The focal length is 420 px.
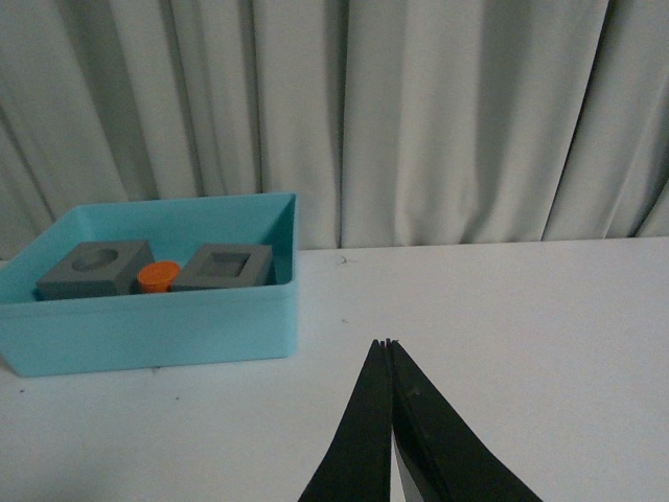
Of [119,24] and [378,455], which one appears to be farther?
[119,24]

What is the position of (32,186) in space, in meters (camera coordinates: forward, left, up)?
(0.590, 0.433, 0.099)

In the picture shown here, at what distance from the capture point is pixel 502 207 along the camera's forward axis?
617 millimetres

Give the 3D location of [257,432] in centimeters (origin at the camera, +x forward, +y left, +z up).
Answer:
(38.1, 7.1, -16.2)

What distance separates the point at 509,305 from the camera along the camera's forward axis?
1.725 ft

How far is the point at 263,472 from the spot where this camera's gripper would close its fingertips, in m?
0.303

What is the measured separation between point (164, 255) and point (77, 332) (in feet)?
0.749

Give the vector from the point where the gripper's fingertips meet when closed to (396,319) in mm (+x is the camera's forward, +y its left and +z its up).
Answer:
(411, -68, -56)

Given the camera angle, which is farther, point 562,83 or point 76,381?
point 562,83

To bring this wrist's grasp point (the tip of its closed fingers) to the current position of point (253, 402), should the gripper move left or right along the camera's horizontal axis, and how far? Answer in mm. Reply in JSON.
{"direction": "left", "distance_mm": 89}

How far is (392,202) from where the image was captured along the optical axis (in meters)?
0.602

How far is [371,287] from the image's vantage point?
56.9cm

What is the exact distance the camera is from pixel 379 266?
2.004ft

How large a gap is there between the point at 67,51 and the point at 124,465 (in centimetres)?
45.9

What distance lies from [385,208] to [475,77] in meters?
0.208

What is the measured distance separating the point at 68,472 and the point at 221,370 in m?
0.154

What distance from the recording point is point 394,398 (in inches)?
3.08

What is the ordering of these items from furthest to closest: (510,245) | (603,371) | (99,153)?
(510,245)
(99,153)
(603,371)

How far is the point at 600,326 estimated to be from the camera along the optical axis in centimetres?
48.7

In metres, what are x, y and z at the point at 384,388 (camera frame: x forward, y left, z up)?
(0.080, -0.009, -0.025)

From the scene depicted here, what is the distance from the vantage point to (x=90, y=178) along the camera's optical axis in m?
0.577

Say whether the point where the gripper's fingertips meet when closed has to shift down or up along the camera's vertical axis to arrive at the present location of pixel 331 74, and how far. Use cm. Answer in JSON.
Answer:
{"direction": "up", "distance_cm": 24.8}

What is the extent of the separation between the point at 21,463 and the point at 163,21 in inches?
18.49

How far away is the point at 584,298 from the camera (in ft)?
1.748

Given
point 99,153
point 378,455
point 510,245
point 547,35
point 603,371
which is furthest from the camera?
point 510,245

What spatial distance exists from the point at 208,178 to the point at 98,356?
0.882 ft

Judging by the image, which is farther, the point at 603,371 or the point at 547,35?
the point at 547,35
